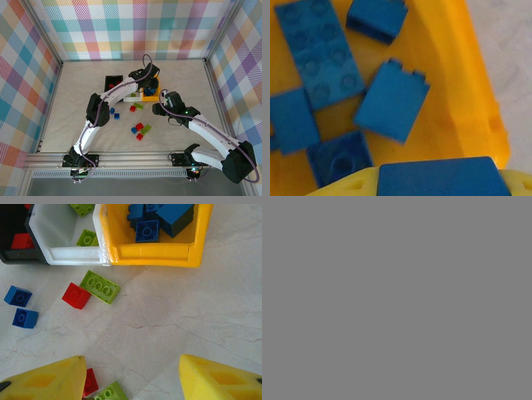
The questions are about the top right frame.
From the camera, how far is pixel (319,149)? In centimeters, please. 18.6
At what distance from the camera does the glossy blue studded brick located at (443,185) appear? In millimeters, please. 79
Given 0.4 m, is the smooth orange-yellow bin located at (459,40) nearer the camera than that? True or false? true
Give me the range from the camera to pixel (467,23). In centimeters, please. 15.1
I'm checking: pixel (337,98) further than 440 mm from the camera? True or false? false
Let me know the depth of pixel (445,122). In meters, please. 0.201
